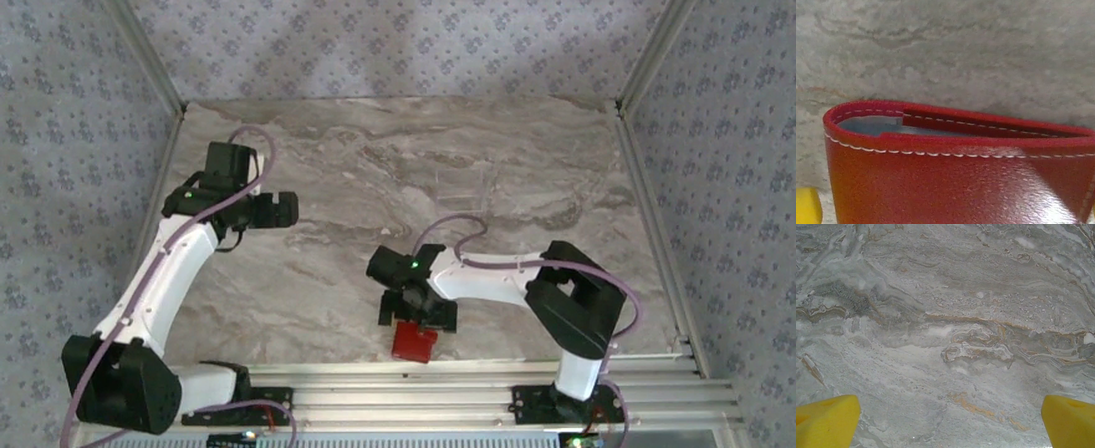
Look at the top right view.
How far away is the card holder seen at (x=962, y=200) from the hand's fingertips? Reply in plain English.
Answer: About 2.0 cm from the card holder seen at (x=962, y=200).
